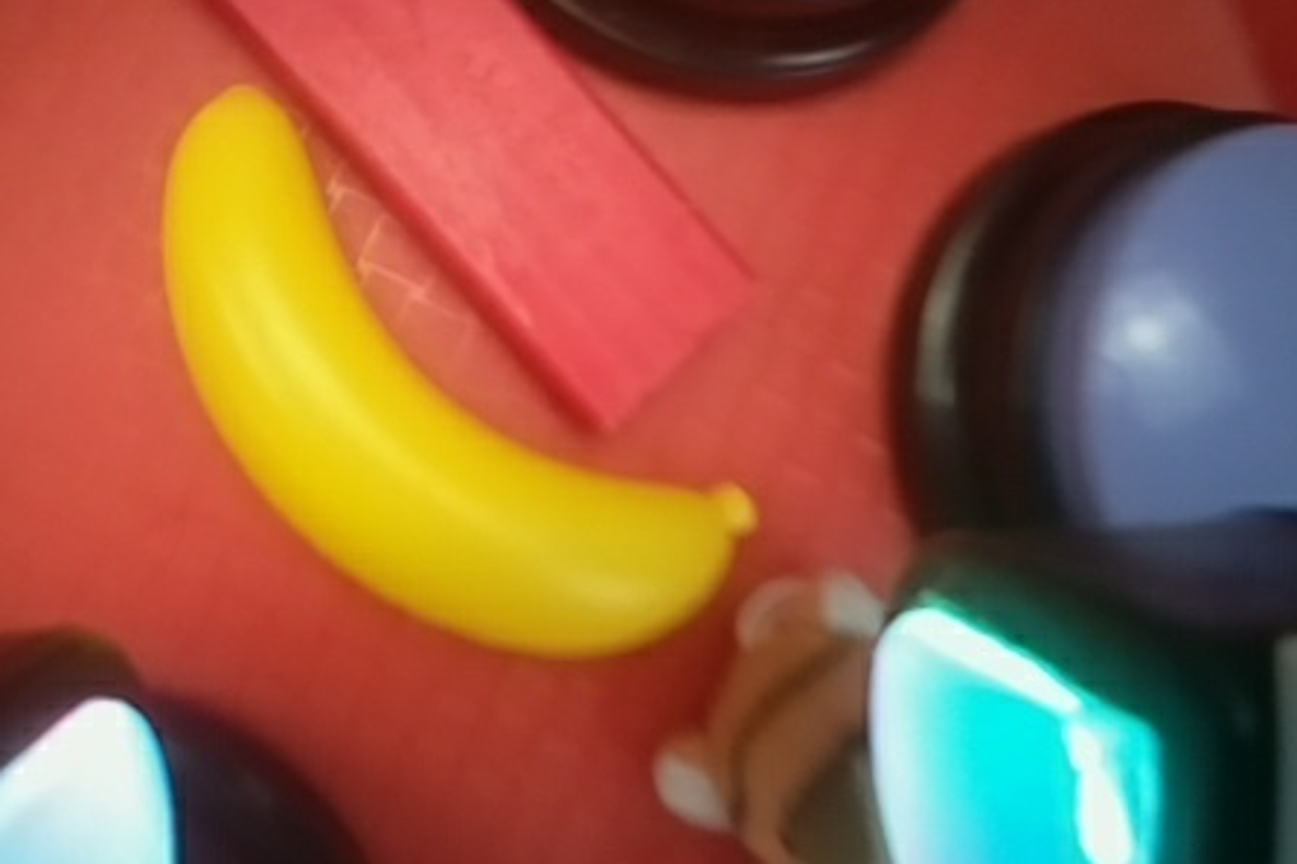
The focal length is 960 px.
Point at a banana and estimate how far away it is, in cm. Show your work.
Pixel: (527, 551)
Endpoints: (162, 215), (663, 631)
Size in pixels = sqrt((663 - 162)^2 + (631 - 215)^2) = 651 px
Real size ≈ 8.2 cm
Depth = focal length * real size / size in pixels = 960 * 8.2 / 651 = 12.1 cm
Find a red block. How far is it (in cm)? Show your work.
Pixel: (559, 228)
Endpoints: (367, 176), (533, 30)
Size in pixels = sqrt((533 - 367)^2 + (176 - 30)^2) = 221 px
Real size ≈ 2.9 cm
Depth = focal length * real size / size in pixels = 960 * 2.9 / 221 = 12.6 cm
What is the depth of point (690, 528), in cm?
12.2
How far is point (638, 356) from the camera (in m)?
0.125
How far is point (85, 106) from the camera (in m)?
0.133
